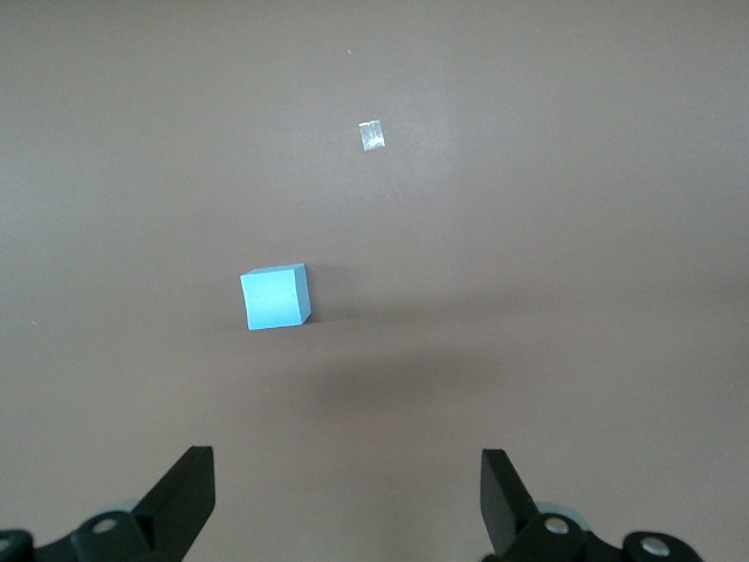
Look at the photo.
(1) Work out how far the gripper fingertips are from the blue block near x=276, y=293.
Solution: Roughly 0.346 meters.
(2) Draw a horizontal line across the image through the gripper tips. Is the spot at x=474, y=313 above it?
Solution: Yes.
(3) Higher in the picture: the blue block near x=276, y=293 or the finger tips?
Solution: The blue block near x=276, y=293.
